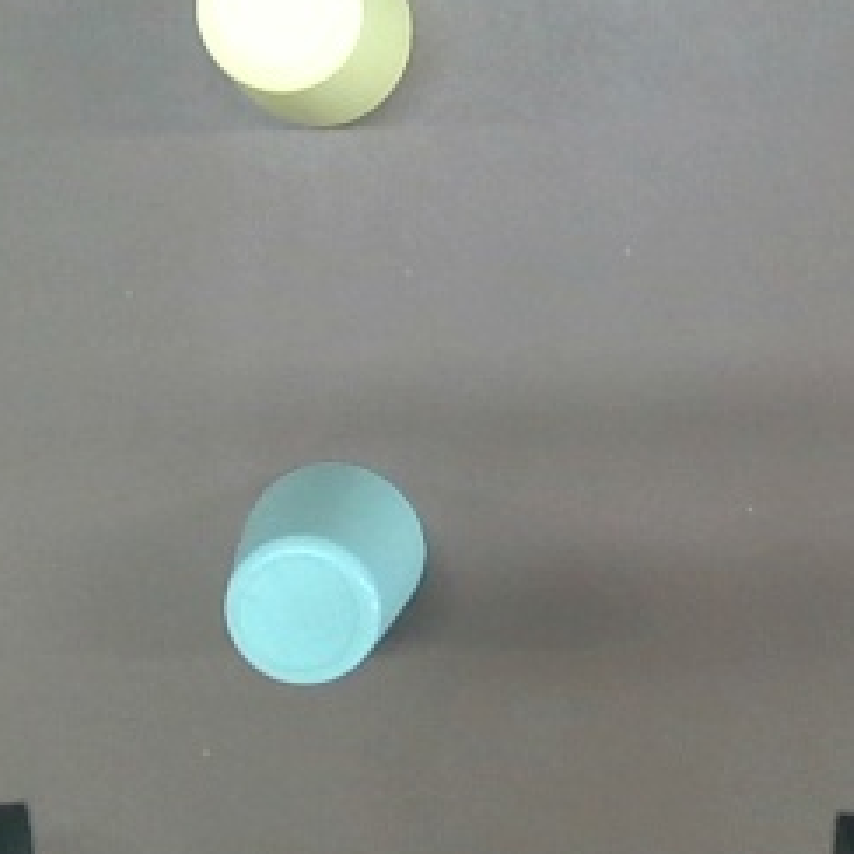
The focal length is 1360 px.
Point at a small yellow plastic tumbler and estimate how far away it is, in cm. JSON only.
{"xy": [299, 12], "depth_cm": 45.8}
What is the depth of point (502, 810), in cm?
58.6
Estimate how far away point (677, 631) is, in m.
0.573
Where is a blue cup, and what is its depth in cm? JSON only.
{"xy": [330, 558], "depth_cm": 48.4}
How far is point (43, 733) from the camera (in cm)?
58.4
